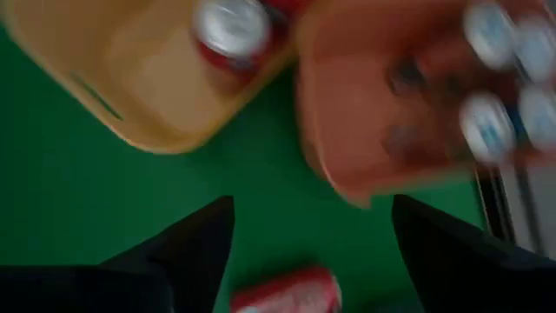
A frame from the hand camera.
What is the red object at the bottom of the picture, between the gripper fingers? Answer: It looks like a red can.
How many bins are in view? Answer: There are two bins in view.
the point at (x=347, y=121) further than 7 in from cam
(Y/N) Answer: Y.
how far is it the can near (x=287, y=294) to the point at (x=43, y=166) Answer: 11.9 in.
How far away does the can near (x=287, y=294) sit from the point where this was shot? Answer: 11.8 in.
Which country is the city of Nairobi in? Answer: Nairobi is in Kenya.
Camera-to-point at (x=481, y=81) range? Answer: 12.5 in.
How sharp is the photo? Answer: Blurry and out of focus.
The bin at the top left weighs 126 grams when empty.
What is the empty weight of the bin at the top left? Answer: 126 grams.
